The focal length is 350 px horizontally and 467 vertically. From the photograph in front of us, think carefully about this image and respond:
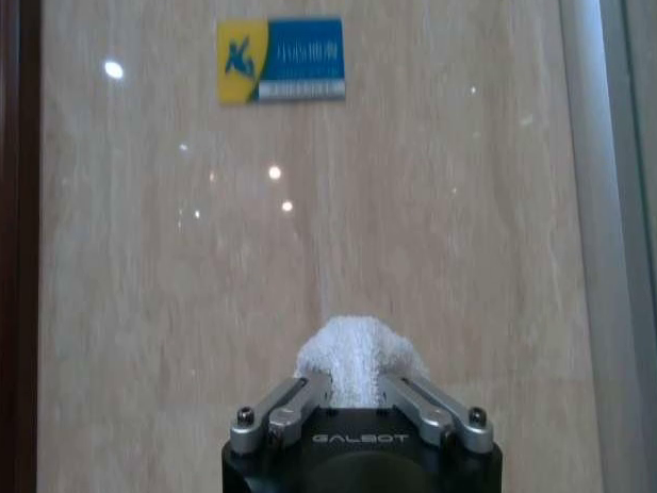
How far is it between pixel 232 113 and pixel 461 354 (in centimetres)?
26.1

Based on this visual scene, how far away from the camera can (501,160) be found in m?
0.323

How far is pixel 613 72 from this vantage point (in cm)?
30.9

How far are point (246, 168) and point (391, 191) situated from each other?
0.431ft

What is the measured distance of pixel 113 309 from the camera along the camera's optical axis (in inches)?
11.69

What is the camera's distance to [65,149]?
12.19 inches

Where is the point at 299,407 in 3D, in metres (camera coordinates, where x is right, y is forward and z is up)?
(-0.011, 0.137, -0.048)

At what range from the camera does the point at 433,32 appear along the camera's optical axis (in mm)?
333

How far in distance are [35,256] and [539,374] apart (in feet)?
1.447

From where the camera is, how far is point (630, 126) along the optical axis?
0.299 metres

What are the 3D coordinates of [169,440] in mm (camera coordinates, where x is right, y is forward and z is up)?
(-132, 287, -121)

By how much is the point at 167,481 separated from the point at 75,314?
5.22 inches

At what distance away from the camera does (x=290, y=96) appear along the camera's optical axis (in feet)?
1.052

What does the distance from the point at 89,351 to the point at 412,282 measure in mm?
281

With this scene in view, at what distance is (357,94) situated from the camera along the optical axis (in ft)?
1.063

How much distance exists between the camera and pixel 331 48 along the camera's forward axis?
1.071 feet

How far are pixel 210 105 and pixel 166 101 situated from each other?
3.9 cm

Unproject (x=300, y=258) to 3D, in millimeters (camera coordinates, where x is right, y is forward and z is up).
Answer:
(-24, 307, -8)
